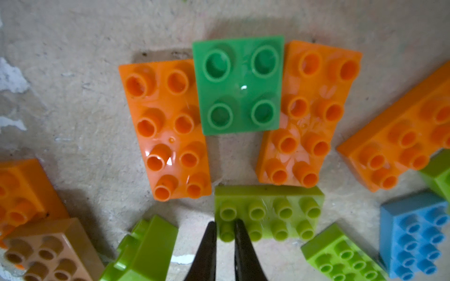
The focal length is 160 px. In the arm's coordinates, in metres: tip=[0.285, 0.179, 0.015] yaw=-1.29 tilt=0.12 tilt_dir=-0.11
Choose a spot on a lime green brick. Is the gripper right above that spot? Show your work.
Lime green brick: at (146, 247)
Going straight down, the gripper lands at: (225, 229)
Offset right in the image ≈ -0.043 m
Offset up in the image ≈ 0.001 m
Image right, in the arm's axes = (cos(yaw), sin(yaw)) = (cos(-1.29), sin(-1.29)) = (0.277, -0.961)
Image up, in the arm's axes = (-sin(yaw), cos(yaw)) = (0.961, 0.277)
Move = offset right · image right + offset up · image up = -0.043 · (0.277, -0.961) + 0.001 · (0.961, 0.277) = (-0.011, 0.042) m
Target = tip + move = (0.285, 0.179) + (-0.011, 0.042) = (0.274, 0.221) m
Length of the move = √((-0.011)² + 0.042²) = 0.043 m
Lined up (within 0.02 m)? 0.043 ≥ 0.02, so no
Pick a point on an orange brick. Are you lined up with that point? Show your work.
Orange brick: at (321, 71)
Going straight down, the gripper lands at: (225, 229)
Offset right in the image ≈ 0.038 m
Offset up in the image ≈ 0.083 m
Image right, in the arm's axes = (cos(yaw), sin(yaw)) = (cos(-1.29), sin(-1.29)) = (0.277, -0.961)
Image up, in the arm's axes = (-sin(yaw), cos(yaw)) = (0.961, 0.277)
Move = offset right · image right + offset up · image up = 0.038 · (0.277, -0.961) + 0.083 · (0.961, 0.277) = (0.090, -0.014) m
Target = tip + move = (0.285, 0.179) + (0.090, -0.014) = (0.375, 0.165) m
Length of the move = √(0.090² + (-0.014)²) = 0.091 m
Lined up (within 0.02 m)? 0.091 ≥ 0.02, so no
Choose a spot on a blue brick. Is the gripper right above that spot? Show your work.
Blue brick: at (406, 252)
Going straight down, the gripper lands at: (225, 229)
Offset right in the image ≈ 0.128 m
Offset up in the image ≈ -0.026 m
Image right, in the arm's axes = (cos(yaw), sin(yaw)) = (cos(-1.29), sin(-1.29)) = (0.277, -0.961)
Image up, in the arm's axes = (-sin(yaw), cos(yaw)) = (0.961, 0.277)
Move = offset right · image right + offset up · image up = 0.128 · (0.277, -0.961) + (-0.026) · (0.961, 0.277) = (0.010, -0.130) m
Target = tip + move = (0.285, 0.179) + (0.010, -0.130) = (0.295, 0.049) m
Length of the move = √(0.010² + (-0.130)²) = 0.130 m
Lined up (within 0.02 m)? 0.130 ≥ 0.02, so no
